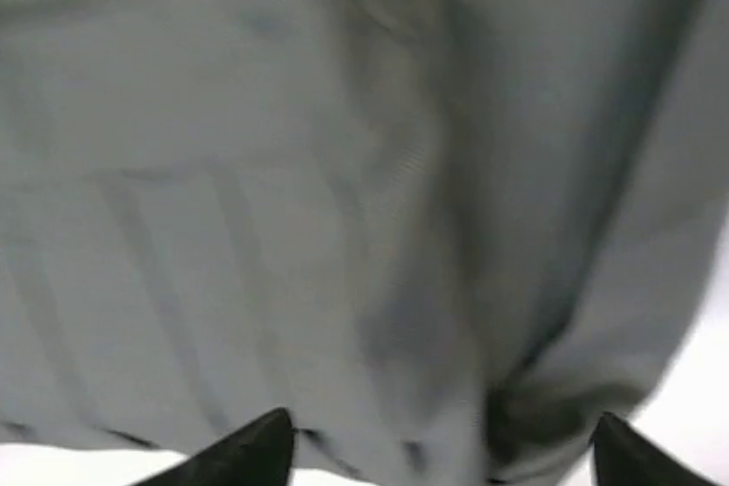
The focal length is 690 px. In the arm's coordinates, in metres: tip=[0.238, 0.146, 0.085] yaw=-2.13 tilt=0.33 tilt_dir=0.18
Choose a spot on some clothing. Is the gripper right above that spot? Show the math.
Clothing: pixel (245, 186)
Spot straight below the gripper: (495, 272)
Gap right in the image ≈ -0.069 m
Gap up in the image ≈ 0.026 m
Image right, in the arm's axes = (cos(yaw), sin(yaw)) = (cos(-2.13), sin(-2.13)) = (-0.531, -0.848)
Image up, in the arm's axes = (-sin(yaw), cos(yaw)) = (0.848, -0.531)
Move = gap right × image right + gap up × image up = -0.069 × (-0.531, -0.848) + 0.026 × (0.848, -0.531) = (0.059, 0.045) m
Goal = tip + move = (0.238, 0.146) + (0.059, 0.045) = (0.297, 0.191) m
Length of the move = √(0.059² + 0.045²) = 0.074 m
Lined up (within 0.02 m)? 0.074 ≥ 0.02, so no
